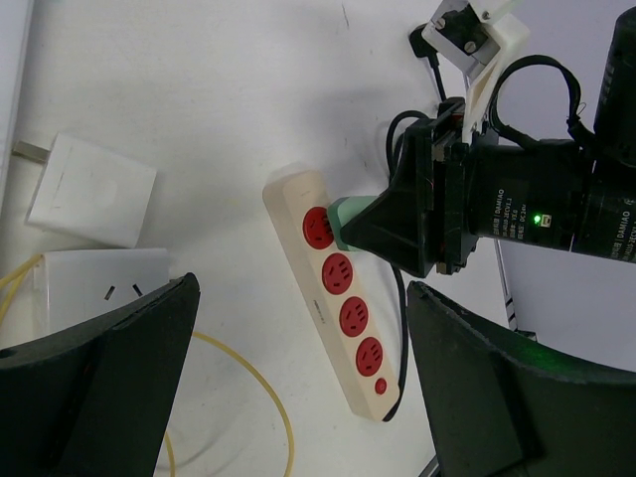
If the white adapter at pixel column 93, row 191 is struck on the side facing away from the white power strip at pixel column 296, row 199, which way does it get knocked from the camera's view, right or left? right
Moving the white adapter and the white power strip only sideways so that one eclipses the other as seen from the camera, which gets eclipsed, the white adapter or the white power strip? the white power strip
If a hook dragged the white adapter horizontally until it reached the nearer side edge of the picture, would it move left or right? left
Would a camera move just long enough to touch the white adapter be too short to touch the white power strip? yes
